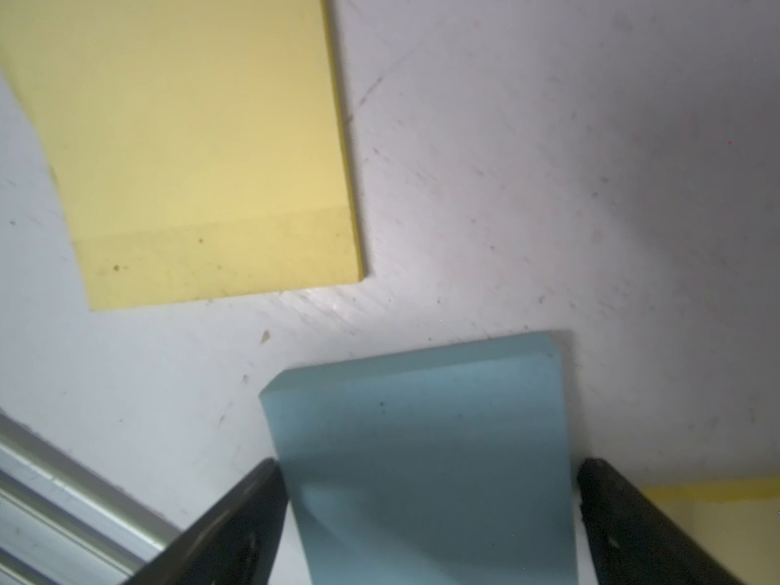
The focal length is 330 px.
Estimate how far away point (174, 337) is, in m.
0.094
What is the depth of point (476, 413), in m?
0.082
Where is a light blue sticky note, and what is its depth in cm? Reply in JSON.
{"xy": [420, 441], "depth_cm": 8.5}
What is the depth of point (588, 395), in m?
0.090
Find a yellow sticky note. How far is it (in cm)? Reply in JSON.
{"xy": [180, 104], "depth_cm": 8.0}
